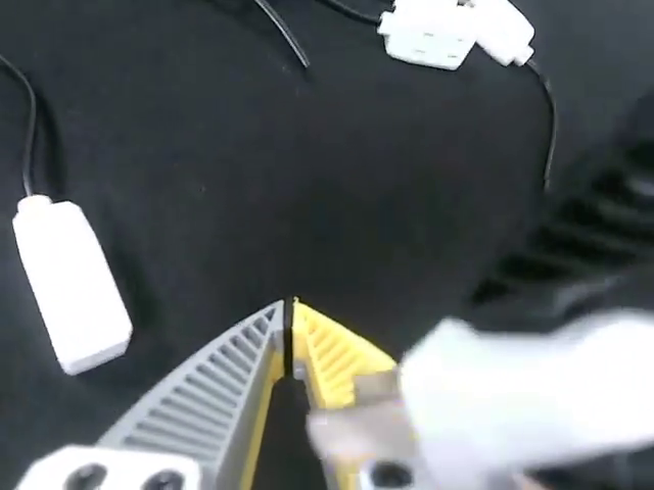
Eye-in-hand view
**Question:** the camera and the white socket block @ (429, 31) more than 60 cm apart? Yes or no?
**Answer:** No

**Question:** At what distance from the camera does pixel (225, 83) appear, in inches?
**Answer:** Roughly 9.4 in from the viewpoint.

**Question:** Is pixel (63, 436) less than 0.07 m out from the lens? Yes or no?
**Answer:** No

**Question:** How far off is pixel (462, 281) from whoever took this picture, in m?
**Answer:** Close to 0.241 m.

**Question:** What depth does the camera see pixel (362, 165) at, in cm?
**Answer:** Estimated at 24.8 cm.

